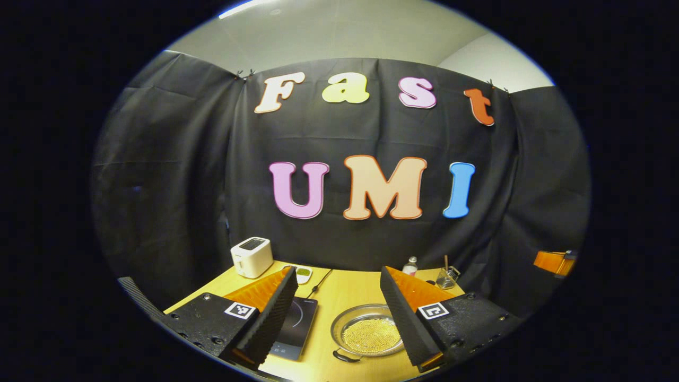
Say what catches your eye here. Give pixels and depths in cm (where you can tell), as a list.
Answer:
- dark side handle (345,357)
- glass jar (448,276)
- metal pot (367,335)
- black induction cooktop (294,326)
- wooden table (339,289): 62.9 cm
- small white tray (302,274): 71.8 cm

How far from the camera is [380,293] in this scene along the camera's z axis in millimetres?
587

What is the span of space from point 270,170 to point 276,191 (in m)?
0.126

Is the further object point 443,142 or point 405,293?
point 443,142

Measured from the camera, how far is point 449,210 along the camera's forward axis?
64.4 centimetres

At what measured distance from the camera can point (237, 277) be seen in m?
0.606

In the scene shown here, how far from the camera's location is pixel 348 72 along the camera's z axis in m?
0.666

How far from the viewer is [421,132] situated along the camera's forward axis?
0.635 m

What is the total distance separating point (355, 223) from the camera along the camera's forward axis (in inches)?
29.18

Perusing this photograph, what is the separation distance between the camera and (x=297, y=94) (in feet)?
2.380

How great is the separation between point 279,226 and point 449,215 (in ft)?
2.718

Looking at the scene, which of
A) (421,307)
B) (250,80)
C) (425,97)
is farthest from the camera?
(250,80)

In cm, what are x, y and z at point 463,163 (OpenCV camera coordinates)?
(55.3, -15.4, 60.1)

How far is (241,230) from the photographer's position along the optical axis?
0.857 meters

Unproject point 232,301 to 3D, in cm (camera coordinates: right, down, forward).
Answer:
(-6.6, 7.5, 6.7)

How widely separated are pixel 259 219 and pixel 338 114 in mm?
724

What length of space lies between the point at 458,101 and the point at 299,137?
0.828 metres
